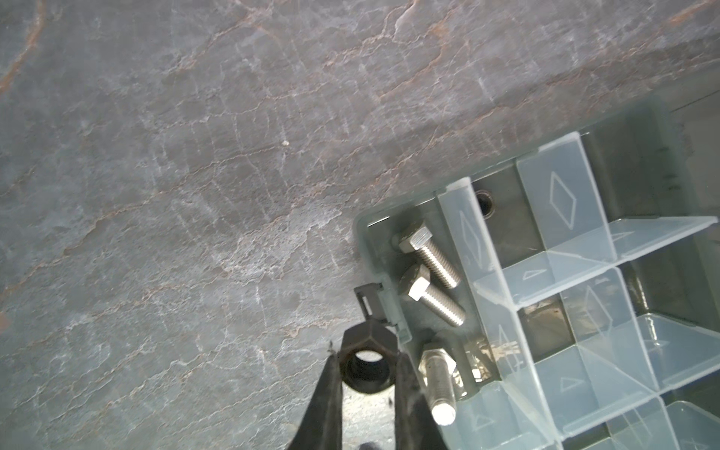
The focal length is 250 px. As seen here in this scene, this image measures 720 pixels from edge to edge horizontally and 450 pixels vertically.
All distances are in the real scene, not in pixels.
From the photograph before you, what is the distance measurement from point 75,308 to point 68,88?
0.14m

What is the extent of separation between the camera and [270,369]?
18.5cm

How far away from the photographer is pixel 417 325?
0.607ft

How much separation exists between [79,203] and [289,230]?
149 millimetres

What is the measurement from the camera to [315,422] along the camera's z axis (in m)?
0.06

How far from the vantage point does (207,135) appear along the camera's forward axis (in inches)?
7.09

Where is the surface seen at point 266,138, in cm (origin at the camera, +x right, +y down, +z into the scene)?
(-7.2, -5.7, 18.2)

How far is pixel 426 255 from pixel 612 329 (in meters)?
0.11

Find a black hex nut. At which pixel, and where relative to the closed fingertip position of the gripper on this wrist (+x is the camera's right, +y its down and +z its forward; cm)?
(368,336), offset (0.1, -1.3, -0.6)

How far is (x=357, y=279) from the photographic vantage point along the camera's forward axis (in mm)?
186

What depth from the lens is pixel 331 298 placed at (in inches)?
7.30

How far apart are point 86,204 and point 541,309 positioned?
33.7cm

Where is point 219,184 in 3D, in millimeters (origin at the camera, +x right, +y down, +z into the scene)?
(-105, -26, 181)

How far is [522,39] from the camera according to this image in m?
0.19

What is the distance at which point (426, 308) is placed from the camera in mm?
185
